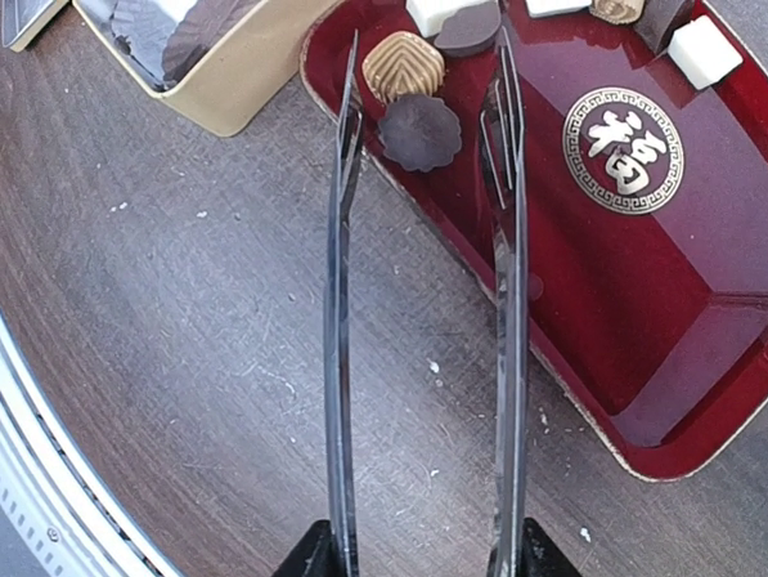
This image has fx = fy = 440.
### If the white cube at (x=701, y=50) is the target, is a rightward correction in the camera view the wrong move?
no

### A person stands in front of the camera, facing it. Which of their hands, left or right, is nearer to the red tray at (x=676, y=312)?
left

